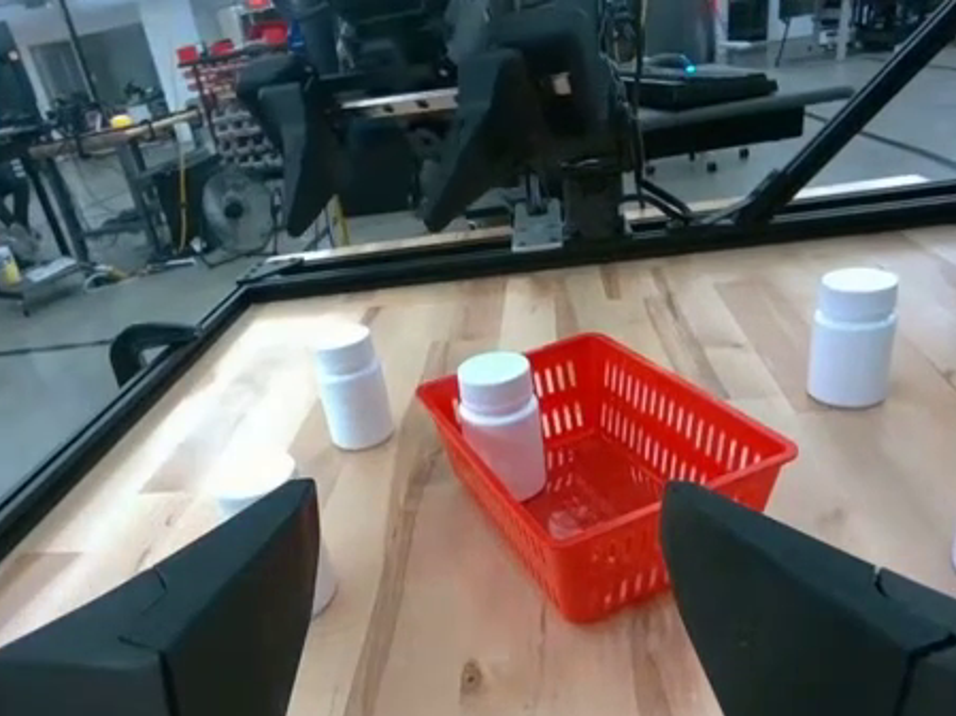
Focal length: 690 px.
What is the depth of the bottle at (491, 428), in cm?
33.2
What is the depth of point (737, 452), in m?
0.296
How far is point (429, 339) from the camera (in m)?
0.571
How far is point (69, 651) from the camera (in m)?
0.057
